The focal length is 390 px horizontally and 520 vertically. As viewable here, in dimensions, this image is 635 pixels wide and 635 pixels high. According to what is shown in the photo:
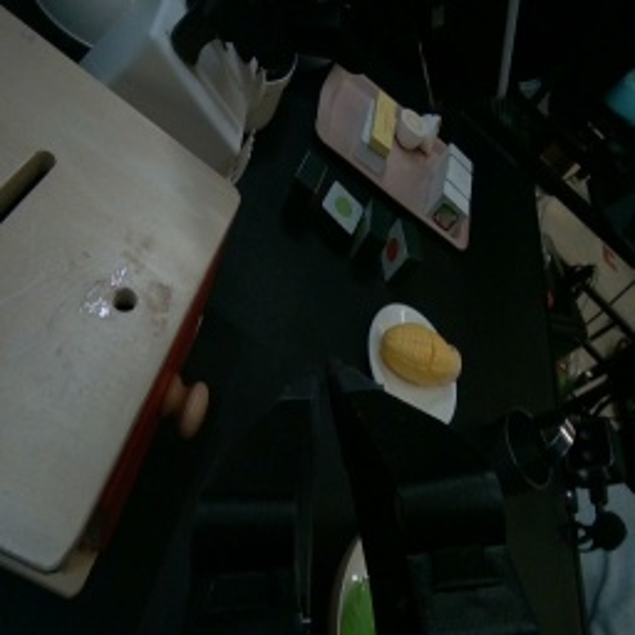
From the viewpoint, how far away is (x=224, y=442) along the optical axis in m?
0.28

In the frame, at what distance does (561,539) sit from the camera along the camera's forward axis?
418 mm

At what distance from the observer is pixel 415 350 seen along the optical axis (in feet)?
1.16

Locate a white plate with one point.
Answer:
(412, 393)
